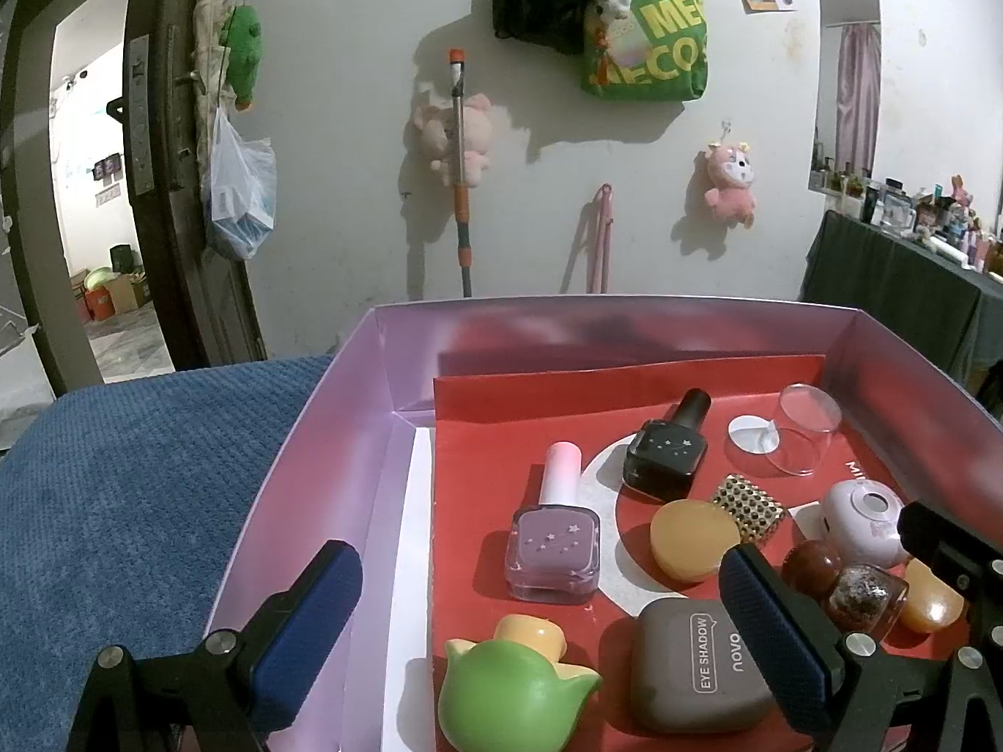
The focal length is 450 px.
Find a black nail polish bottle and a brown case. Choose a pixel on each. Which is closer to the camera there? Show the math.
Black nail polish bottle: at (661, 462), depth ≈ 20.0 cm
Brown case: at (697, 677), depth ≈ 11.6 cm
Compare the depths: 11.6 < 20.0
Closer: brown case
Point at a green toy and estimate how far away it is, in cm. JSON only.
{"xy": [511, 703], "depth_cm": 10.1}
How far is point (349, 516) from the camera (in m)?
0.177
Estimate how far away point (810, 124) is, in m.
1.004
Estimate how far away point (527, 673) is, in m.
0.106
